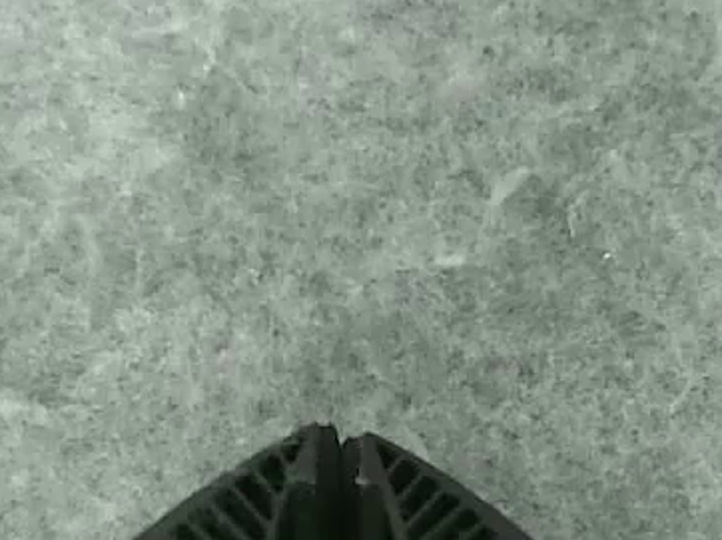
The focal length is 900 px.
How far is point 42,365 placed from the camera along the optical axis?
143mm

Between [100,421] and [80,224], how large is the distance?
0.03m

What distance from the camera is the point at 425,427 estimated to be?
0.459 feet

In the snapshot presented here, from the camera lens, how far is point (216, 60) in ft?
0.50

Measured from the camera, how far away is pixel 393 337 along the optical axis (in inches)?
5.62

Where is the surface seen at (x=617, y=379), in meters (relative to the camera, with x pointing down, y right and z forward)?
(0.018, 0.041, 0.141)

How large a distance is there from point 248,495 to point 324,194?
5.2 centimetres

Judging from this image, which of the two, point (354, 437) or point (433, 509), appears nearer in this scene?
point (433, 509)

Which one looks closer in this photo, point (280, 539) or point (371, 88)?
point (280, 539)

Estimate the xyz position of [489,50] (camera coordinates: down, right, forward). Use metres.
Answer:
(-0.037, 0.022, 0.152)

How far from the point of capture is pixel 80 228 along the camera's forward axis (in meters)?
0.15

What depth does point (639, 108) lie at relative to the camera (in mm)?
150

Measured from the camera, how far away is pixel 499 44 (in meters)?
0.15

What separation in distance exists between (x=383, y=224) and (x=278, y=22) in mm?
39

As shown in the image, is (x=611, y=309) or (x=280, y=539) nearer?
(x=280, y=539)

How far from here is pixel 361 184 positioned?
14.8 cm

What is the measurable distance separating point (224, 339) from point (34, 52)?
57mm

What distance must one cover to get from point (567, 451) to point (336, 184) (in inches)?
2.24

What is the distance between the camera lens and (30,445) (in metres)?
0.14

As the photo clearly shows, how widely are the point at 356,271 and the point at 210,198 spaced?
26 mm

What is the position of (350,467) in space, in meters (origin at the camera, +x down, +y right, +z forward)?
(0.028, -0.002, 0.126)
